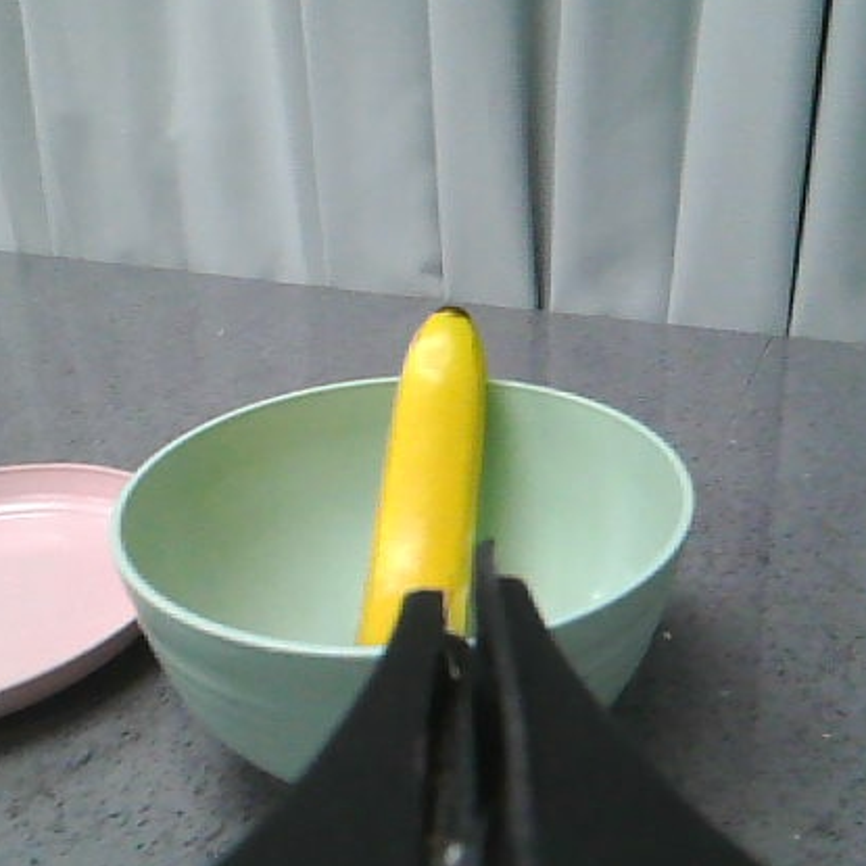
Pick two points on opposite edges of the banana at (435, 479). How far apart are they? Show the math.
Actual size: about 3.8 cm
Edges: (382, 471), (477, 486)
Apparent size = sqrt((477 - 382)^2 + (486 - 471)^2) = 96 px
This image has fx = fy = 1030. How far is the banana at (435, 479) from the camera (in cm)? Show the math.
Depth = focal length * actual size / apparent size = 1030 * 3.8 / 96 = 40.8 cm
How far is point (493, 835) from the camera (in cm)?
9.2
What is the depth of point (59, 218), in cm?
102.4
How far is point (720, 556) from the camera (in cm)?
49.3
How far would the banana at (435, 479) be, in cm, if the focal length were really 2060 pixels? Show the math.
Depth = focal length * actual size / apparent size = 2060 * 3.8 / 96 = 81.5 cm
